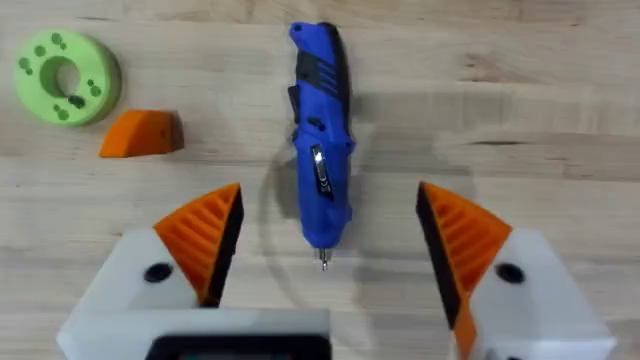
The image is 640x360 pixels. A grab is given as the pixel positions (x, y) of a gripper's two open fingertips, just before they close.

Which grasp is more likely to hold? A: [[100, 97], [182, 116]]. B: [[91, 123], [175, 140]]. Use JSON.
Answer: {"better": "B", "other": "slips"}

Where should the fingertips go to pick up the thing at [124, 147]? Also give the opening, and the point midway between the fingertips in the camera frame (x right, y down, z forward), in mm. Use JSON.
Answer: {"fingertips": [[108, 114], [157, 157]], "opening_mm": 52, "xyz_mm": [-159, -32, 303]}

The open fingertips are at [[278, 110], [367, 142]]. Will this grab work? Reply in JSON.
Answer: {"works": true}

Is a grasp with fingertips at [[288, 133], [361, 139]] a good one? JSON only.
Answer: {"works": true}

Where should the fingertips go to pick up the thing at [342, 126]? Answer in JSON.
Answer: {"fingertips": [[283, 141], [364, 133]]}

